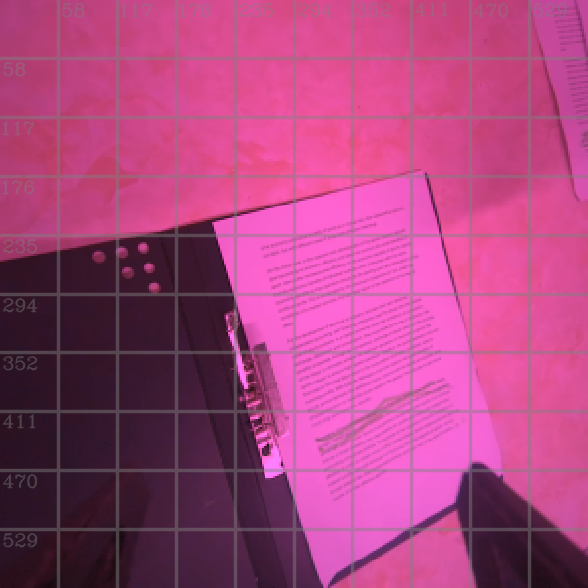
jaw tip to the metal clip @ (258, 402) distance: 18.0 centimeters.
